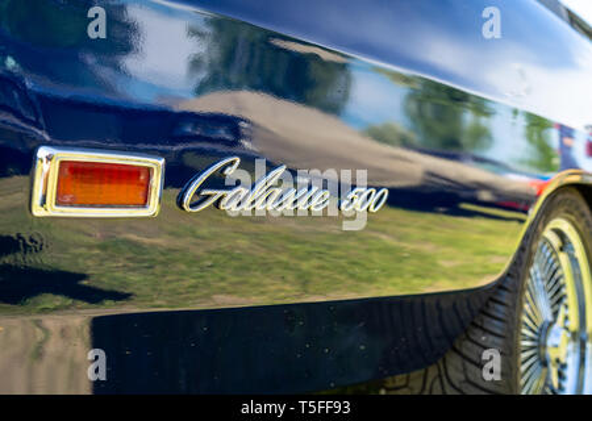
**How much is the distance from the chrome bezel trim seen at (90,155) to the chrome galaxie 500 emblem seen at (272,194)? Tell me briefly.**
Around 7.8 inches.

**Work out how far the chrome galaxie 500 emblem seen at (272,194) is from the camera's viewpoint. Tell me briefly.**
Depth: 39.2 inches.

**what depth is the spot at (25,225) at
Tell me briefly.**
34.1 inches from the camera.

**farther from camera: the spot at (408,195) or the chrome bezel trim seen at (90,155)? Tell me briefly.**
the spot at (408,195)

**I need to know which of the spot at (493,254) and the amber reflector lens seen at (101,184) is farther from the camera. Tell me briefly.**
The spot at (493,254) is farther.

